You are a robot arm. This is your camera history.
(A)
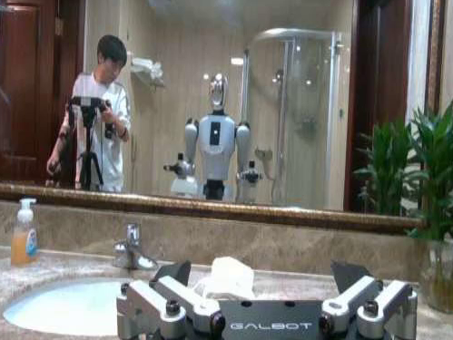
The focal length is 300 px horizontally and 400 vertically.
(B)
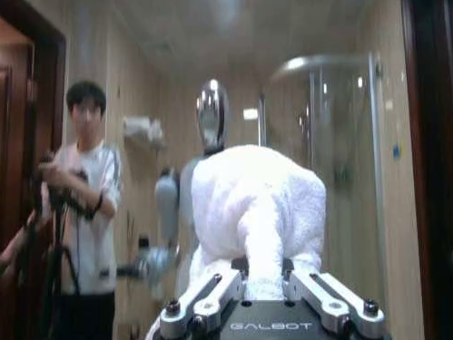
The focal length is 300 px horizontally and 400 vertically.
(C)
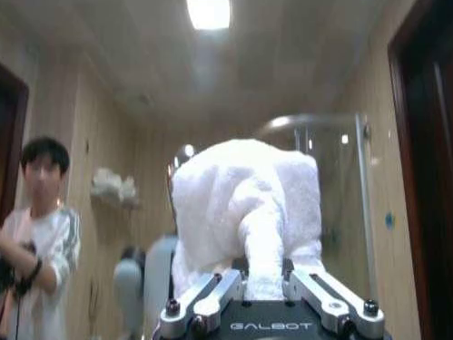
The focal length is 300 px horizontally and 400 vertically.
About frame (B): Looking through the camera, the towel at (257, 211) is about 0.7 ft away.
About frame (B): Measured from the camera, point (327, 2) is 7.2 ft away.
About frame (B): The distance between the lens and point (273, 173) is 0.7 ft.
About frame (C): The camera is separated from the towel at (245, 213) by 0.7 ft.
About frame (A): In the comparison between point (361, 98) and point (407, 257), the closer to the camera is point (407, 257).
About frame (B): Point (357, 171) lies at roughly 7.4 ft from the camera.
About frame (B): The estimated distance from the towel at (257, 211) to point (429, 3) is 6.0 ft.
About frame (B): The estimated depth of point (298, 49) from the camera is 9.1 ft.
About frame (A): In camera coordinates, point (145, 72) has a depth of 9.4 ft.
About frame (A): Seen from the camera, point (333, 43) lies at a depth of 8.9 ft.
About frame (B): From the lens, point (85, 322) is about 5.4 ft away.
